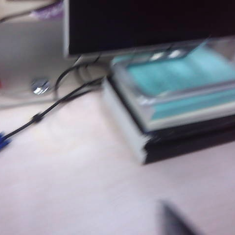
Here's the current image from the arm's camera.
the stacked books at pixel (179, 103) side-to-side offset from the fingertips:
right 15.8 centimetres
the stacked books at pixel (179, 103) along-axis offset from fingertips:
30.2 centimetres
